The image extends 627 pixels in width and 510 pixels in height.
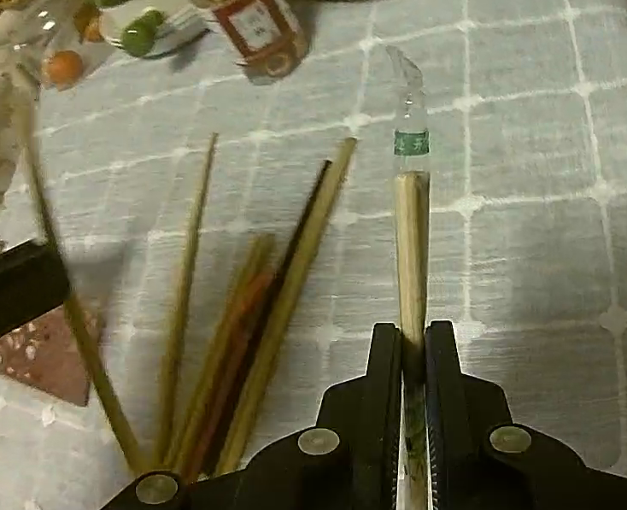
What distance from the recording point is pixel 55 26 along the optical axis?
0.49 meters

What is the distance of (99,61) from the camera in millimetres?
525

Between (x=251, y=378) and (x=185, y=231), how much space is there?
0.12m

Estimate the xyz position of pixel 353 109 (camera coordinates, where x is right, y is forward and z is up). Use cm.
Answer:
(2.4, 33.0, 9.3)

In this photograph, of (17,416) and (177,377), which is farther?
(17,416)

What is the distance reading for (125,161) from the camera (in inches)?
16.29

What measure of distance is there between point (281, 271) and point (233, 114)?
0.14 metres

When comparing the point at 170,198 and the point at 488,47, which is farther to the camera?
the point at 170,198

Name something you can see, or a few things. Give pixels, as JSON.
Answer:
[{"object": "clear wrapper", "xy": [411, 237]}]

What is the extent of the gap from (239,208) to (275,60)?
0.376 ft

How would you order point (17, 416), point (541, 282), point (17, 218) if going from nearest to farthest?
point (541, 282), point (17, 416), point (17, 218)

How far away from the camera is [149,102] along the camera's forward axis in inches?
17.27

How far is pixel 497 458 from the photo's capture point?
75mm

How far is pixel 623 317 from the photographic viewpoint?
202mm

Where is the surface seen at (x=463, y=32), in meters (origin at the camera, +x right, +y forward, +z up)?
(0.096, 0.317, 0.148)

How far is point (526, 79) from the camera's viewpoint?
279mm

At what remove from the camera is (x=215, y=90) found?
40.5 cm

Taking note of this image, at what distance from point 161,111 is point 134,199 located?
0.283ft
